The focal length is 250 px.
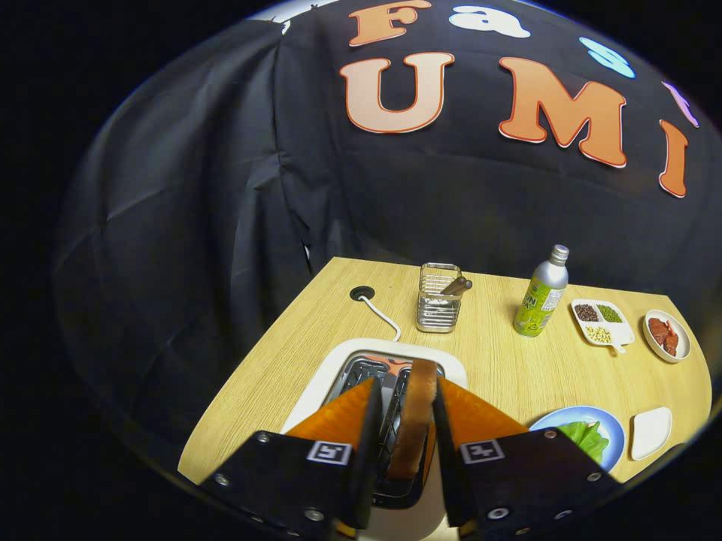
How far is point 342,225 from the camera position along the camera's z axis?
2.797ft

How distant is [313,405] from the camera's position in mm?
150

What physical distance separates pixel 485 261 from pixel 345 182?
512 millimetres

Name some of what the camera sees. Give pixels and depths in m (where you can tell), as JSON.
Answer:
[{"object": "upright bread slice", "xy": [416, 421]}, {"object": "wooden table", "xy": [506, 361], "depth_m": 0.332}, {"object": "toaster", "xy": [341, 376], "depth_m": 0.175}]

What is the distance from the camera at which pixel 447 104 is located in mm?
450

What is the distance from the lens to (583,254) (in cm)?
48.4

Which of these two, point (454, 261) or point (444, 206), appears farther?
point (454, 261)

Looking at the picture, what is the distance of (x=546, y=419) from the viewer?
197 mm

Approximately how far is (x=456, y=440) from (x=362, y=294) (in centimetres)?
48.1

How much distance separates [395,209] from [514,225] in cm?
34.6

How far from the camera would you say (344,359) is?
0.19 meters

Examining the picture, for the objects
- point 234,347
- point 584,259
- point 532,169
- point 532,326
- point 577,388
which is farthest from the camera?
point 234,347

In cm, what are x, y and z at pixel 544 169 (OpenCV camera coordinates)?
(43.3, -30.0, 43.2)

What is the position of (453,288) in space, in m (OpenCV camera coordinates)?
(0.134, 0.031, 0.343)

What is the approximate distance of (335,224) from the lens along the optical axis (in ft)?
2.83

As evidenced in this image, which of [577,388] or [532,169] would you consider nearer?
[577,388]

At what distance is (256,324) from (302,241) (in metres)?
0.37

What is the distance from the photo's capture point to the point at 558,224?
0.49 m
